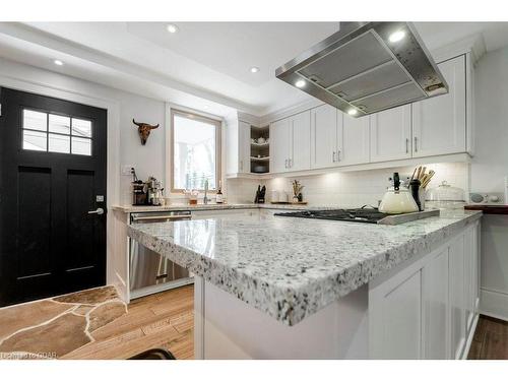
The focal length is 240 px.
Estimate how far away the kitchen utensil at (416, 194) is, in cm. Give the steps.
Endpoints: (417, 178), (418, 210)
Real size ≈ 20.7 cm
Size in the image = √((418 − 417)² + (210 − 178)²) = 32 px
Distance from the camera = focal length × real size ÷ size in the image = 240 × 20.7 ÷ 32 = 155.2 cm
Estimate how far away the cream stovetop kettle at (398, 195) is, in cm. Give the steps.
Endpoints: (396, 172), (396, 214)
Real size ≈ 21.6 cm
Size in the image = 214 − 172 = 42 px
Distance from the camera = focal length × real size ÷ size in the image = 240 × 21.6 ÷ 42 = 123.4 cm
